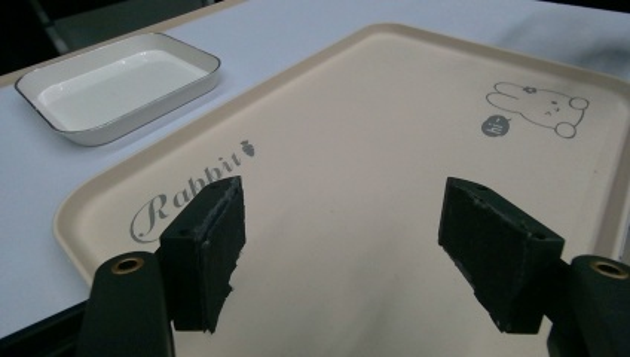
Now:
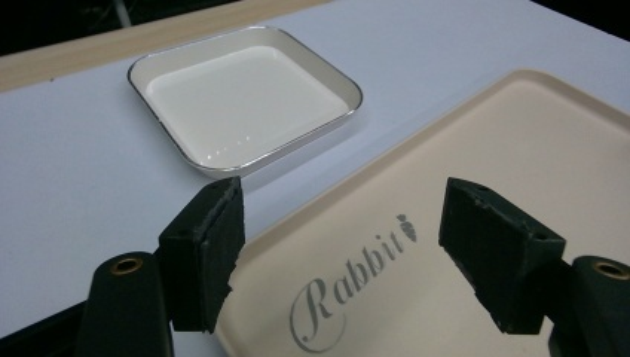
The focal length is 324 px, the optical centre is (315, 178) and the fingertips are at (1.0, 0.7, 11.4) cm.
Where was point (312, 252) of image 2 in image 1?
[160, 177]
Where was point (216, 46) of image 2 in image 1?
[101, 56]
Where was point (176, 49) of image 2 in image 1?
[61, 62]
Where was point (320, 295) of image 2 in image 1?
[160, 204]
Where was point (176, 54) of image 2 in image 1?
[61, 66]
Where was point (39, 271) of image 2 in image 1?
out of view
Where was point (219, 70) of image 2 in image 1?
[105, 74]
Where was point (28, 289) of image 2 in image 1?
out of view
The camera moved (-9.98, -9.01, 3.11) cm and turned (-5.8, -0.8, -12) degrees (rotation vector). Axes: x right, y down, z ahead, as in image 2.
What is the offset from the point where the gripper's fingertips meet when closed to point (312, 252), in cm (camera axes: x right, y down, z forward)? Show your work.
Match in image 1: (160, 177)
Lens distortion: small
Corrected for the turn = (160, 177) rotated by (5.8, 0.8, 12) degrees = (171, 112)
Parallax in x = 171 - 312 = -141 px
Pixels from centre = 171 - 315 = -144 px
Depth = (focal length · move right - pixels from centre · move ahead) / parallax = (324 · (-9.98) - (-144) · 3.11) / (-141) = (-3233.52 - (-447.84)) / (-141) = -2785.68 / (-141) = 19.8 cm
Right of the camera = (x - centre x) · depth / focal length = (312 - 315) · 19.8 / 324 = -0.2 cm
Down from the camera = (y - centre y) · depth / focal length = (252 - 178) · 19.8 / 324 = 4.5 cm
From the fingertips = (right, down, depth) - fingertips = (-0.2, 4.5, 19.8) - (1.0, 0.7, 11.4) = (-1.2, 3.8, 8.4) cm
Would closing now pinch that exact spot? no
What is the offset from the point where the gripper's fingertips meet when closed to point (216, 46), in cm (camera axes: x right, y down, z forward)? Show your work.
Match in image 1: (101, 56)
Lens distortion: small
Corrected for the turn = (101, 56) rotated by (5.8, 0.8, 12) degrees = (131, -26)
Parallax in x = 131 - 216 = -85 px
Pixels from centre = 131 - 315 = -184 px
Depth = (focal length · move right - pixels from centre · move ahead) / parallax = (324 · (-9.98) - (-184) · 3.11) / (-85) = (-3233.52 - (-572.24)) / (-85) = -2661.28 / (-85) = 31.3 cm
Right of the camera = (x - centre x) · depth / focal length = (216 - 315) · 31.3 / 324 = -9.6 cm
Down from the camera = (y - centre y) · depth / focal length = (46 - 178) · 31.3 / 324 = -12.8 cm
From the fingertips = (right, down, depth) - fingertips = (-9.6, -12.8, 31.3) - (1.0, 0.7, 11.4) = (-10.6, -13.5, 19.9) cm
Would closing now pinch that exact spot? no
